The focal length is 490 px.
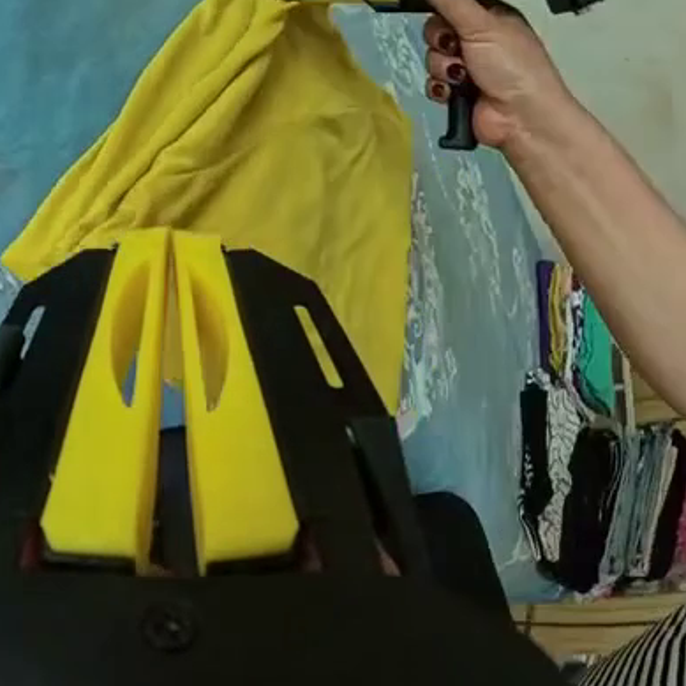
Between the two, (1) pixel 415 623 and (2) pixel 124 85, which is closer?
(1) pixel 415 623

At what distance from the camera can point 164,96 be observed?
31.1 centimetres

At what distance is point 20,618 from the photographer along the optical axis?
0.04m

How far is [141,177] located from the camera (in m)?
0.29

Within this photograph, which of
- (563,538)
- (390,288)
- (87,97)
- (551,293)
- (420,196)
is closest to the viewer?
(87,97)

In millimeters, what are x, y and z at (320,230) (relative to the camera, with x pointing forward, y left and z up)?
(459, 19, 104)

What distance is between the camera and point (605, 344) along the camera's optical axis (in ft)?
5.80

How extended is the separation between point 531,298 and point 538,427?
0.53m

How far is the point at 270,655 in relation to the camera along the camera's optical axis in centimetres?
5.3

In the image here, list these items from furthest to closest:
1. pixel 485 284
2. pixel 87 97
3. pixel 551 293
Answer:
1. pixel 551 293
2. pixel 485 284
3. pixel 87 97

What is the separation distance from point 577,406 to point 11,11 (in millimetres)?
1782

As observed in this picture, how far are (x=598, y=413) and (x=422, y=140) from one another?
1317 millimetres

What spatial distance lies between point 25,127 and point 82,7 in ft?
0.35

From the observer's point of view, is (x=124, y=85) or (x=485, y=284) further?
(x=485, y=284)

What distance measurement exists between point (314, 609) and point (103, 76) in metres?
0.34

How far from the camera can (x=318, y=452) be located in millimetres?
80

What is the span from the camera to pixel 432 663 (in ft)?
0.19

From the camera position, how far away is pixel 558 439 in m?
1.25

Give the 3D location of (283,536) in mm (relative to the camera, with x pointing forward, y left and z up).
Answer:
(70, 7, -28)

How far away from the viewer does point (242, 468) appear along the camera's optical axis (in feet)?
0.24

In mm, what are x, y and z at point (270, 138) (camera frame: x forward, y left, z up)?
(403, 56, 175)

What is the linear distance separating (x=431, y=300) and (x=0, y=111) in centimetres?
64.3

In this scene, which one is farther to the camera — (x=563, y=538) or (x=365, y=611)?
(x=563, y=538)
